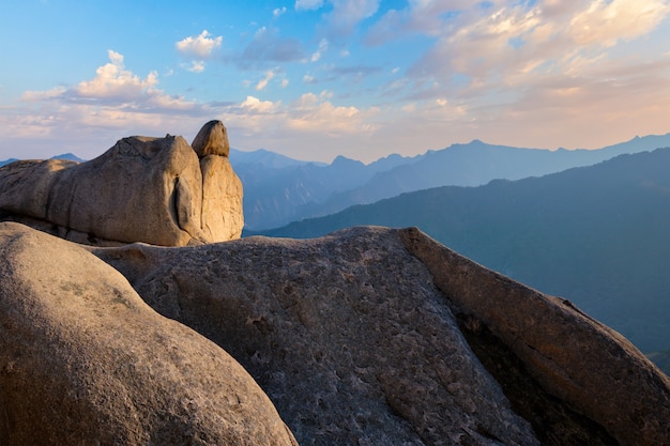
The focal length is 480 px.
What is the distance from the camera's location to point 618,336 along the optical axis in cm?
859

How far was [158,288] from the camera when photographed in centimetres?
784

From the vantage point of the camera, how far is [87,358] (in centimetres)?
479

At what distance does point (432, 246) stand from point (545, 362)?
288cm

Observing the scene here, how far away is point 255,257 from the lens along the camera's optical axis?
8.47m

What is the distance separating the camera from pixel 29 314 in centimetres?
503

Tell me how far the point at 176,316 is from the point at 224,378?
2575 mm

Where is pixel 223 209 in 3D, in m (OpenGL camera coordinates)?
(-6.70, 0.83, -28.64)

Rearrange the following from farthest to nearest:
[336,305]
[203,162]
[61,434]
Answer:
[203,162], [336,305], [61,434]

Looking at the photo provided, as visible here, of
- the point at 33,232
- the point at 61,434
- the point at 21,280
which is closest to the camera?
the point at 61,434

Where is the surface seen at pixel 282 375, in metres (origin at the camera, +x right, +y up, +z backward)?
(-0.76, -2.21, -6.90)

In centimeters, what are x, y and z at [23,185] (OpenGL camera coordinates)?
(-1587, 191, -2433)

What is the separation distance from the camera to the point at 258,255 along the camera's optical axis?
8.54 m

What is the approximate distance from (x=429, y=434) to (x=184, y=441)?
352cm

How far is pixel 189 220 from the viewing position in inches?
912

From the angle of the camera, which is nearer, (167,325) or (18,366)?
(18,366)

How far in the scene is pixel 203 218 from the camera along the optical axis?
26.0 meters

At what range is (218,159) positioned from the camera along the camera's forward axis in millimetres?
28297

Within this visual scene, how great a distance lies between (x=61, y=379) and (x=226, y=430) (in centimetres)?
167

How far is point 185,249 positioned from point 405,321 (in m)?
4.13

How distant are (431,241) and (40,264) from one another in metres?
6.70

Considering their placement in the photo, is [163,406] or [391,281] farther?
[391,281]
